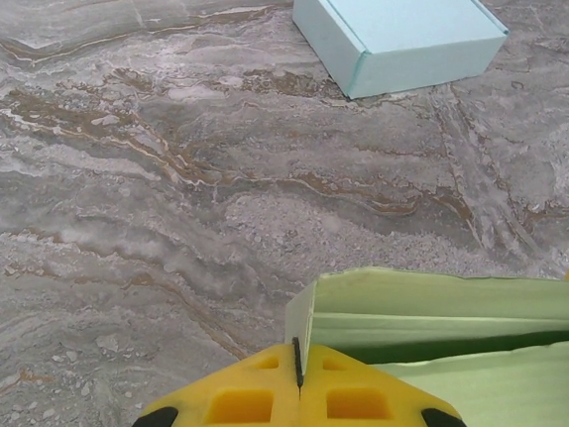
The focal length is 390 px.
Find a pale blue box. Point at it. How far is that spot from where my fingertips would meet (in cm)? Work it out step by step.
Where the fingertips would meet: pixel (298, 368), depth ≈ 9.3 cm
Pale blue box: pixel (382, 38), depth ≈ 28.3 cm
Ahead = object depth - fingertip depth = 28.3 - 9.3 = 19.0 cm
Right of the fingertips ≈ 6.4 cm
Down from the fingertips ≈ -17.0 cm
Distance = sqrt(ahead^2 + right^2 + down^2) = sqrt(19.0^2 + 6.4^2 + (-17.0)^2) = 26.3 cm
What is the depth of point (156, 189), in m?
0.230
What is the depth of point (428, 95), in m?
0.328
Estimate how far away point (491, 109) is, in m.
0.336
